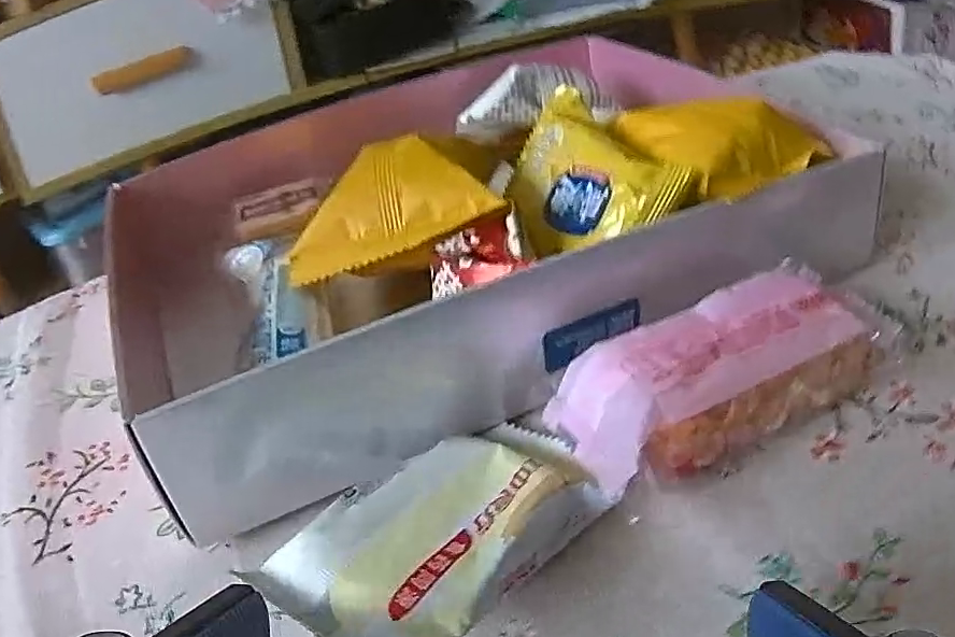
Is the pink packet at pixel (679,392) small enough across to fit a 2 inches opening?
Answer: yes
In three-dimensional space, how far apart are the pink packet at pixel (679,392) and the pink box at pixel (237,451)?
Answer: 0.109 metres
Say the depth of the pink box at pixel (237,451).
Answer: 0.191 metres
